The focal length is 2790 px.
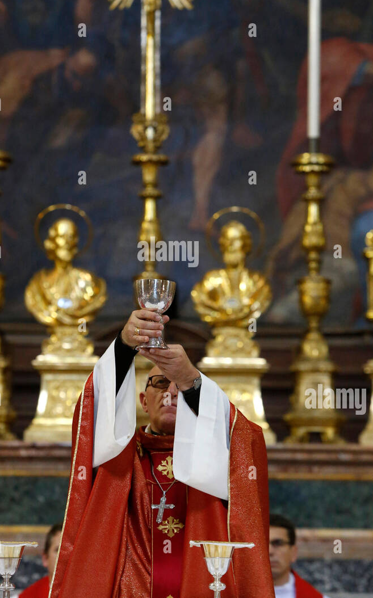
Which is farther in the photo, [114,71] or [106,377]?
[114,71]

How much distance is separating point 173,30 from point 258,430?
10531 millimetres

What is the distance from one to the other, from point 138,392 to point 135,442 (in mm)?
4156

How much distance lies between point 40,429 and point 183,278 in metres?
5.87

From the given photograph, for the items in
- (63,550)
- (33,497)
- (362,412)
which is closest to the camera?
(63,550)

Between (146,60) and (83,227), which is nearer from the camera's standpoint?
(146,60)

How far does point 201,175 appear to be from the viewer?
19.1 m

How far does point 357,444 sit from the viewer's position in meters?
13.6

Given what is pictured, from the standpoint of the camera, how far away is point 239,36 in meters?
19.2

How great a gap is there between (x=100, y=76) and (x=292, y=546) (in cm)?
778

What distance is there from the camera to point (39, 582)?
12005mm

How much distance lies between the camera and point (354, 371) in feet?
56.7

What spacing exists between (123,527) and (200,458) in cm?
43

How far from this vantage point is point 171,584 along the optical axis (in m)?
8.76

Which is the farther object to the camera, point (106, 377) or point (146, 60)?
point (146, 60)

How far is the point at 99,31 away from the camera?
19.2m

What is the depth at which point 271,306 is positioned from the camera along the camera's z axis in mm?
18474

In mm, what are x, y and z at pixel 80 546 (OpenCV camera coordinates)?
(-325, 758, 8543)

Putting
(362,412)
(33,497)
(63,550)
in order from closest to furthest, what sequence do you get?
1. (63,550)
2. (33,497)
3. (362,412)

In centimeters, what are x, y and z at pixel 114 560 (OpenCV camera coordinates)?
(-22, 81, 861)

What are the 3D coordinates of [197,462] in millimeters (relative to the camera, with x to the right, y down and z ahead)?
(34, 495, 8450)

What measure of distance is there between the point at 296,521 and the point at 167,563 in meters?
3.78

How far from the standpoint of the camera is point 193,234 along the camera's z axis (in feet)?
62.2
